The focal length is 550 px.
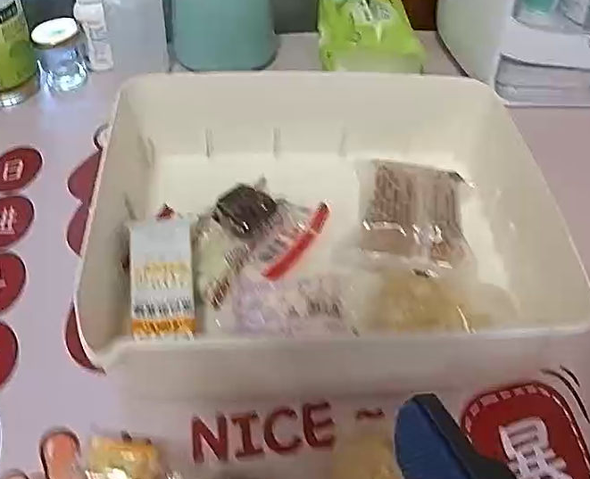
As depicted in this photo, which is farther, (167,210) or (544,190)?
(167,210)

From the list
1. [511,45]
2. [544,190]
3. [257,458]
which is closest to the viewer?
[257,458]

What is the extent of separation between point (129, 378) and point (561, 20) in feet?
1.72

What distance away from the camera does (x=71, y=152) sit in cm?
48.8

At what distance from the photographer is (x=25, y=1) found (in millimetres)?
546

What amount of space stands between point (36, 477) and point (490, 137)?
432 millimetres

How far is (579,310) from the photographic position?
31.9 centimetres

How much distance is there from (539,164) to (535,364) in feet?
0.83

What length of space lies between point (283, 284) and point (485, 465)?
266 mm

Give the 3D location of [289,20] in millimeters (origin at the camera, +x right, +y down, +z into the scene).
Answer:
(1, -284, 676)

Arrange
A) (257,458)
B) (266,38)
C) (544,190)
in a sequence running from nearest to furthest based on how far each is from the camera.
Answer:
(257,458), (544,190), (266,38)

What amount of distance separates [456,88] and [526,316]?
0.647ft

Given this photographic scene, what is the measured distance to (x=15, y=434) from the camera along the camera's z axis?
310 millimetres

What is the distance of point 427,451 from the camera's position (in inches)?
3.92

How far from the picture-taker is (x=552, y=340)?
1.016 feet

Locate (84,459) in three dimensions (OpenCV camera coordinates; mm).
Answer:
(-128, 140, 307)

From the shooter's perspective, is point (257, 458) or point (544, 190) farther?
point (544, 190)

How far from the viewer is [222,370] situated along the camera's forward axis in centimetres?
30.3

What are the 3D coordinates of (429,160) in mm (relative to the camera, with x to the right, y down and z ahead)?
(127, -73, 501)

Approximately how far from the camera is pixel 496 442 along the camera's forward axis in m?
0.34

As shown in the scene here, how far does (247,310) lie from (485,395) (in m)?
0.18

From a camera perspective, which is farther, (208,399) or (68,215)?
(68,215)

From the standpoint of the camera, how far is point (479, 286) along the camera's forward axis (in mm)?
397
